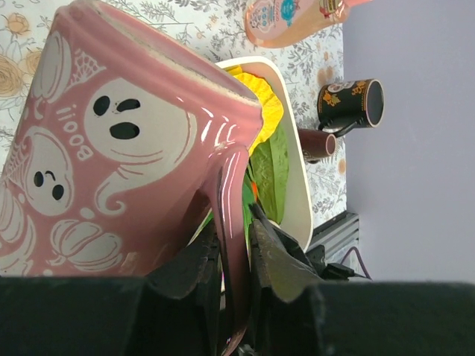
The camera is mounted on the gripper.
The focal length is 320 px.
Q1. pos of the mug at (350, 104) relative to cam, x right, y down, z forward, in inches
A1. [9.2, -6.3, 26.4]

